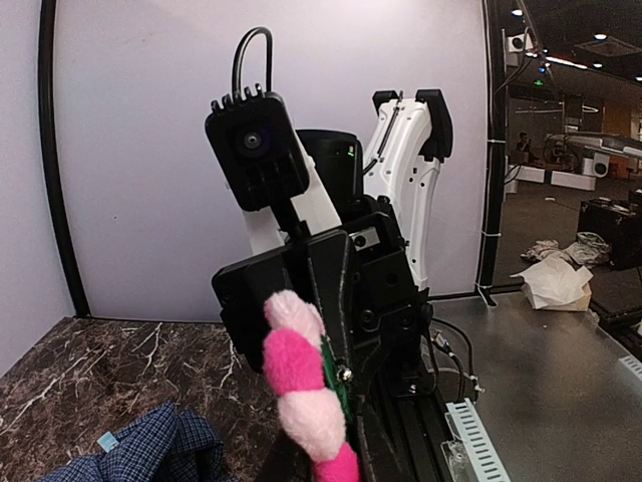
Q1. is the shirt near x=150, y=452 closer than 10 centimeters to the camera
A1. no

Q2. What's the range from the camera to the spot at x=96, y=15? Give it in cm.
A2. 55.5 centimeters

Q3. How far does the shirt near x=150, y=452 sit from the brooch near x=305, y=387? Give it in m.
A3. 0.313 meters

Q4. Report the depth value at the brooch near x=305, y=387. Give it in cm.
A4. 6.7 centimeters

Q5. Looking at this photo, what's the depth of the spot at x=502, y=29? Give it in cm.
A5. 55.9 centimeters

